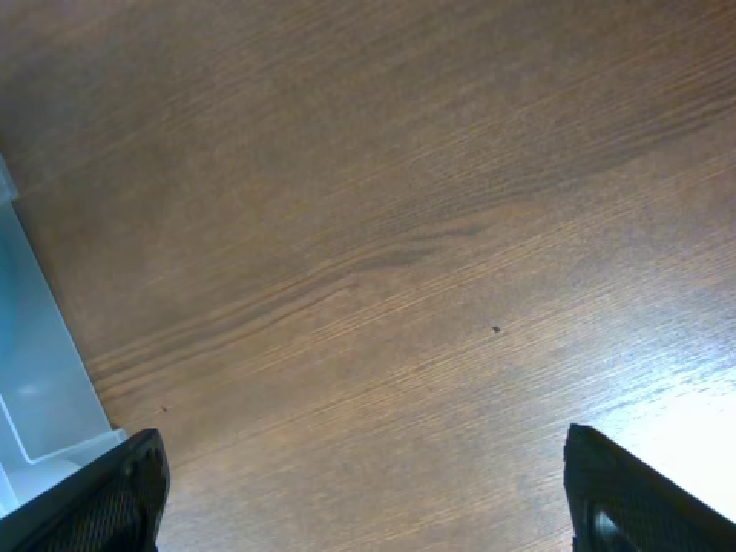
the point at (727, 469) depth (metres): 0.344
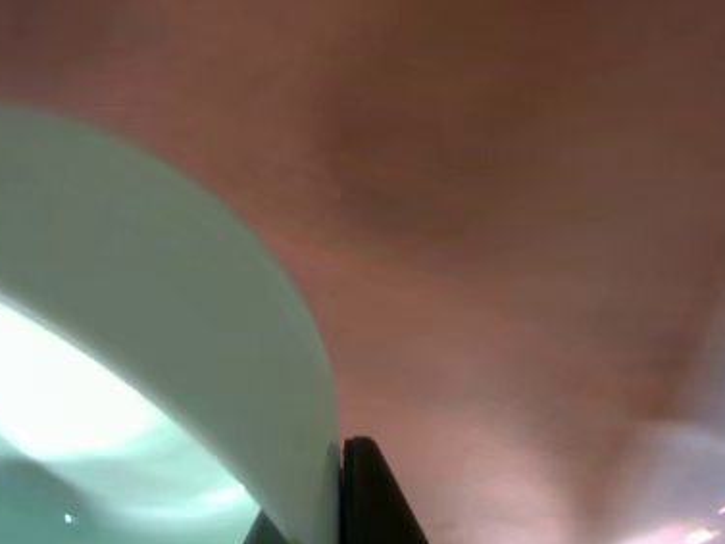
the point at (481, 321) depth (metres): 0.226
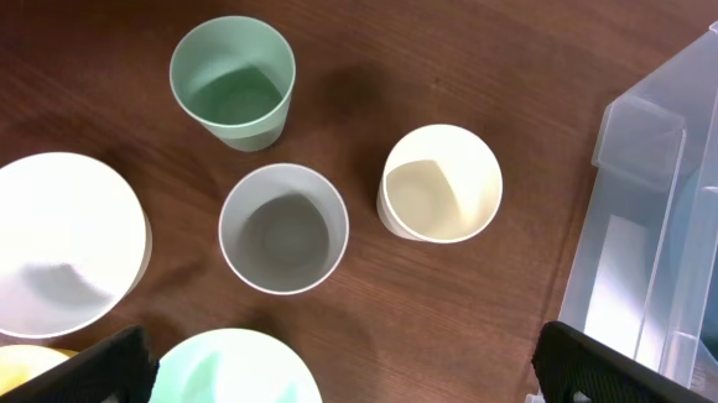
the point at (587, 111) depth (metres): 0.375
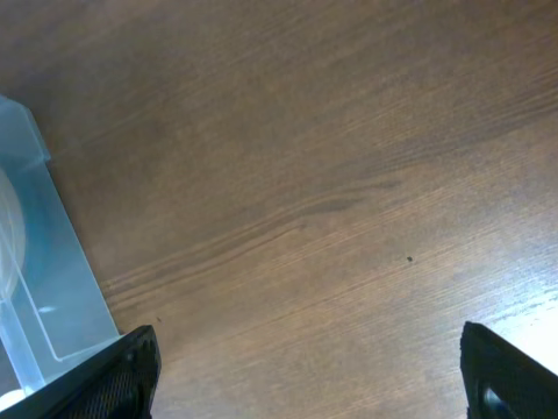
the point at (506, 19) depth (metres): 0.336
